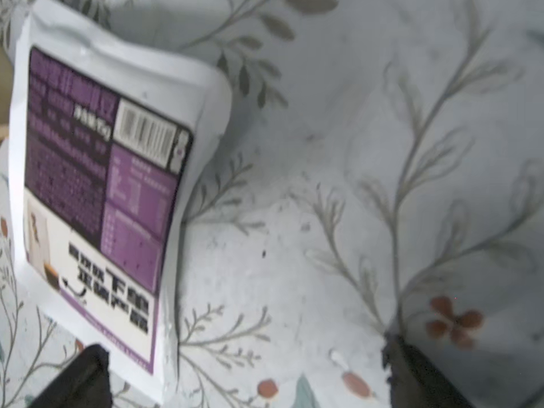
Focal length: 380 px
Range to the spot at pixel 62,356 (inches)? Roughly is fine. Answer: 8
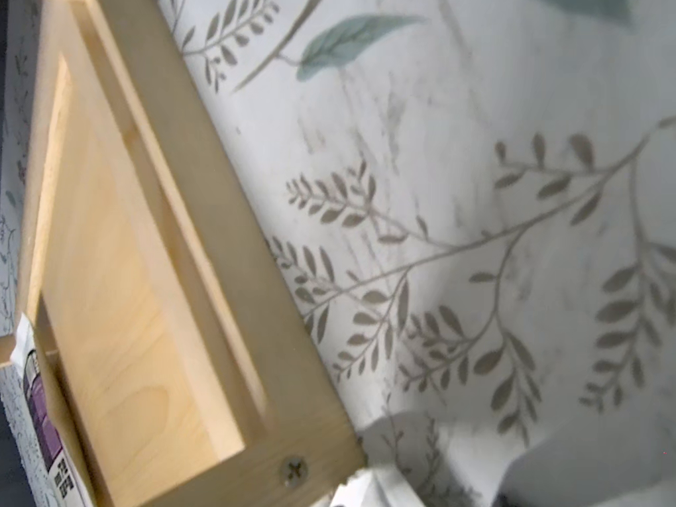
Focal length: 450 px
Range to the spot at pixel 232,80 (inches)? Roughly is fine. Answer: 6
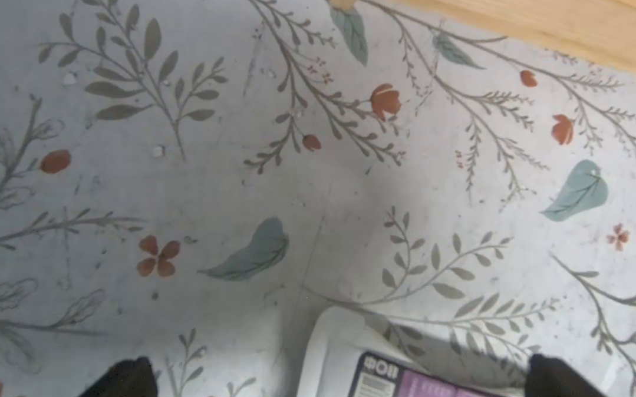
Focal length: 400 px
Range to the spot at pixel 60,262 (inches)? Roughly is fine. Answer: 5
